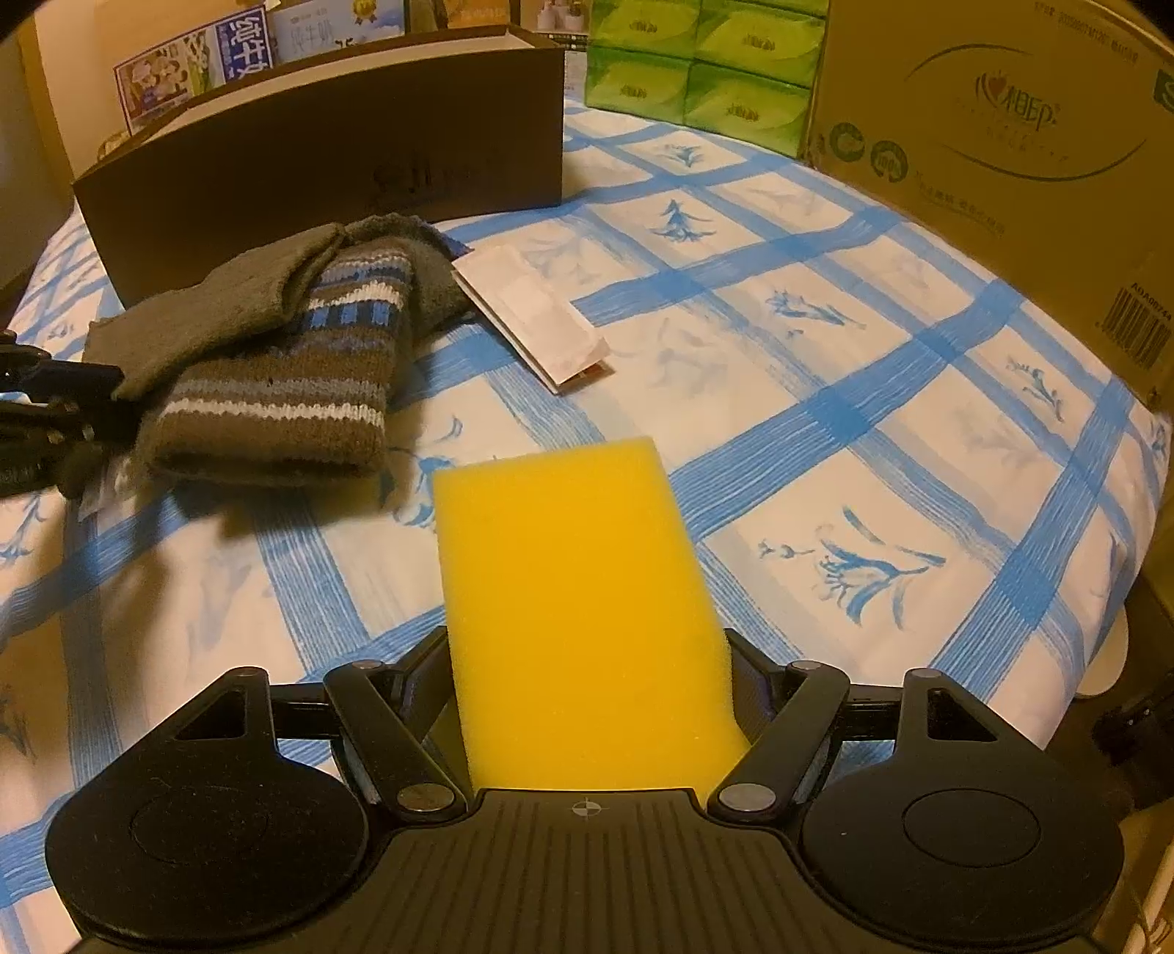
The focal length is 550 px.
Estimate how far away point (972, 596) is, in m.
0.17
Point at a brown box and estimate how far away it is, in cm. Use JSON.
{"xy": [434, 127], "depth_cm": 26.7}
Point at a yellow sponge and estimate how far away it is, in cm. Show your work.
Location: (585, 630)
Edges: (452, 656), (714, 613)
Apparent span = √((714 − 452)² + (656 − 613)²) = 266 px
Physical span ≈ 6.1 cm
Distance from the camera = focal length × physical span / apparent span = 550 × 6.1 / 266 = 12.6 cm
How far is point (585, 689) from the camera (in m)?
0.11
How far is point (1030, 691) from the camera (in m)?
0.14
